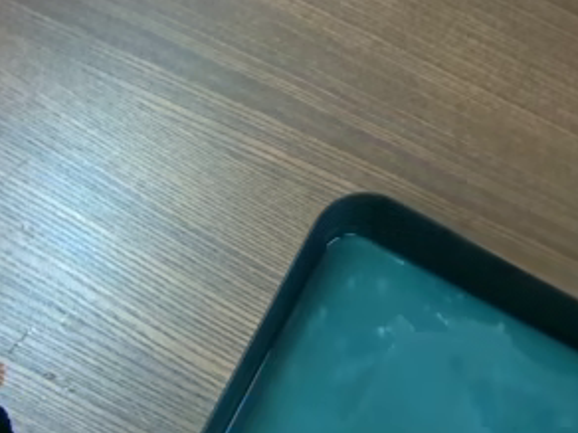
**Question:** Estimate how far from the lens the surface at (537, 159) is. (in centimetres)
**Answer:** 33.0 cm

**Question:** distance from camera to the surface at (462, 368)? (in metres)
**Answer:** 0.292 m

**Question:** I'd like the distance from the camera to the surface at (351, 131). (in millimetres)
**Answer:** 328 mm

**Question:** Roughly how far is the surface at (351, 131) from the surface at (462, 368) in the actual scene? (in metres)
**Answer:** 0.129 m

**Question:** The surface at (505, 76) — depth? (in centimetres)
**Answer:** 34.3 cm

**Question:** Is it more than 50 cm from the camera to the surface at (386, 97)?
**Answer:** No

